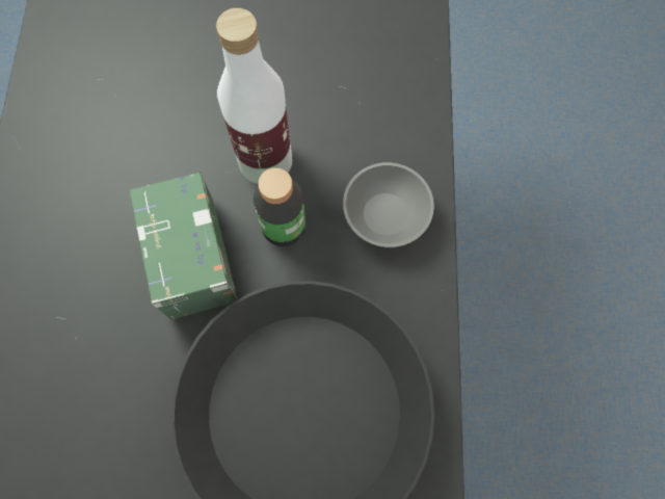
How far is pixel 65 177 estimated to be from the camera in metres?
0.683

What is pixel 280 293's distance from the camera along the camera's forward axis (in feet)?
1.988

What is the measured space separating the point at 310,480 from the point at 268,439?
5.5 centimetres

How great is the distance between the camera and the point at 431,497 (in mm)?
584

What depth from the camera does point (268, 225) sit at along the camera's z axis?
603mm

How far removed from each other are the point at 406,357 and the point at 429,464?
0.344 ft

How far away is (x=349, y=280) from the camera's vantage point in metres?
0.649

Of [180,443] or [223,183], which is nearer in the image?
[180,443]

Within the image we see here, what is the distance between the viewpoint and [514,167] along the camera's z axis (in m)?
1.410

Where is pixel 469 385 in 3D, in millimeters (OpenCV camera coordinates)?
(278, 276, 1259)

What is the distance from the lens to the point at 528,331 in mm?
1294

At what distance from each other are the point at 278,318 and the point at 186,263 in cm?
11.2

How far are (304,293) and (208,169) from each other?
188 millimetres

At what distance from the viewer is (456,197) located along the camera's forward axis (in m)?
1.386

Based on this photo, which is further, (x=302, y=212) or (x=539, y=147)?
(x=539, y=147)

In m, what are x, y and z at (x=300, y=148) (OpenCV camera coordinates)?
(-0.036, -0.114, 0.696)

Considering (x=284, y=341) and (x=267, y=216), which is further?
(x=284, y=341)
